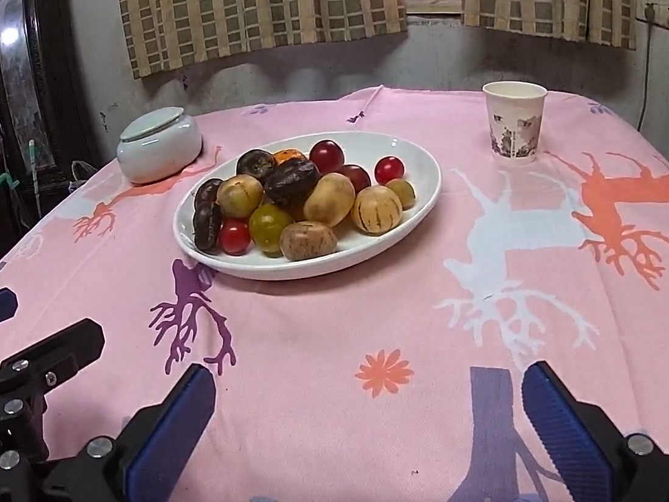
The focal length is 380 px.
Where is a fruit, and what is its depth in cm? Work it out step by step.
Pixel: (330, 202)
Edge pixels: (314, 190), (348, 213)
Size in the image = √((348 - 314)² + (213 - 190)²) = 41 px
Physical size ≈ 3.2 cm
Distance from the camera = focal length × physical size / size in the image = 380 × 3.2 / 41 = 29.7 cm
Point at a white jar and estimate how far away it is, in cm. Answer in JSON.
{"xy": [160, 141], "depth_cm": 44.9}
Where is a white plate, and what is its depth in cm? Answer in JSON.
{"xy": [363, 149], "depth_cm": 41.6}
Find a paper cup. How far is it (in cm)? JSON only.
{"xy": [516, 105], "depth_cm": 34.1}
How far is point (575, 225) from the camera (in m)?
0.287
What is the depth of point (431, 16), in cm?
86.1
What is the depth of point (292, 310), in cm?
25.8
